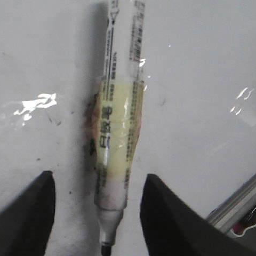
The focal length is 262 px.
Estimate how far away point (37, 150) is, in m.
0.122
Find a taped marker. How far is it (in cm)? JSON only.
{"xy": [118, 125], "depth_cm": 11.2}
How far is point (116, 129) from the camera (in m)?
0.113
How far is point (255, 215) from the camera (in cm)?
36.3
